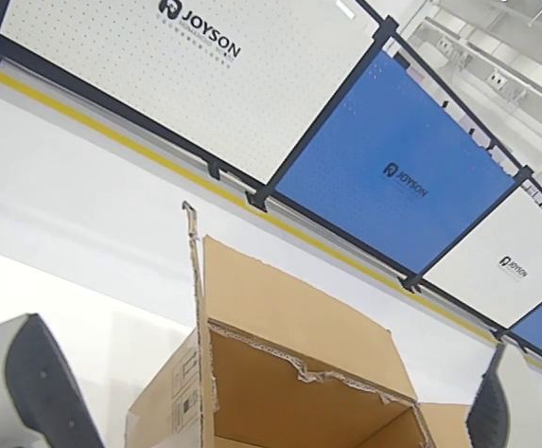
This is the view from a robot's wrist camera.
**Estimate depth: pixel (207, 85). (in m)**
2.337 m

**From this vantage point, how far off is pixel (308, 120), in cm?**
250.2 cm

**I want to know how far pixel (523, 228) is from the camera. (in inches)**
120.3 in

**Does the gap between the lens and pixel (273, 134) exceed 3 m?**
no

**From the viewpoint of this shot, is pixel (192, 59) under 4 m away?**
yes

